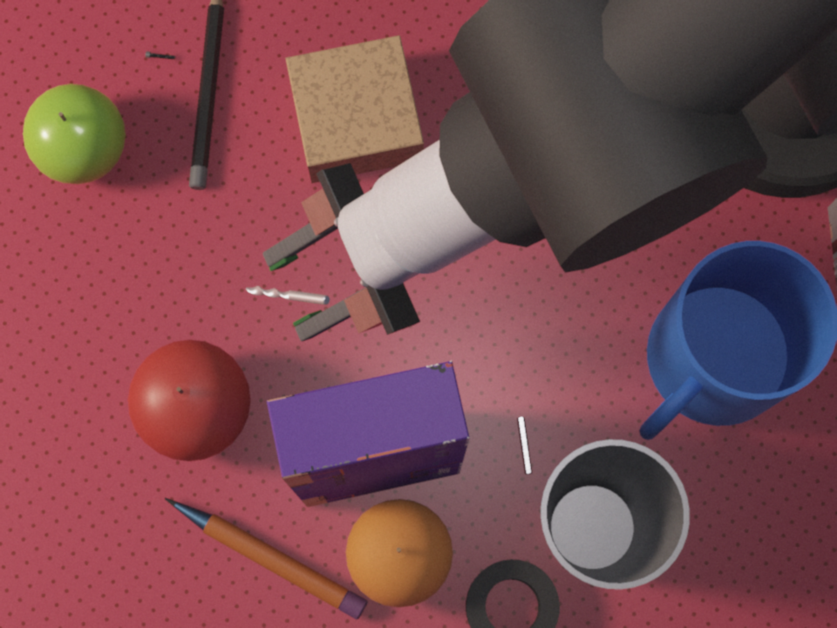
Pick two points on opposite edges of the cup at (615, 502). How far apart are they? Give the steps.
True size ~ 7.8 cm
Opposite edges: (615, 440), (615, 588)
Size in pixels = 588 - 440 = 148 px
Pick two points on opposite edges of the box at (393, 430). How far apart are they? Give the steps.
True size ~ 9.3 cm
Opposite edges: (278, 455), (464, 415)
Size in pixels = sqrt((464 - 278)**2 + (455 - 415)**2) = 190 px
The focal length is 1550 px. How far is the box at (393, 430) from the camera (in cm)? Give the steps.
Distance from the camera = focal length * true size / size in pixels = 1550 * 9.3 / 190 = 75.9 cm
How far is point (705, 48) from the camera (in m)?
0.62
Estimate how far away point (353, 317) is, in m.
0.82
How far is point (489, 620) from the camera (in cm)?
90.1
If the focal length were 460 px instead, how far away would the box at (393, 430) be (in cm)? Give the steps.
Distance from the camera = focal length * true size / size in pixels = 460 * 9.3 / 190 = 22.5 cm
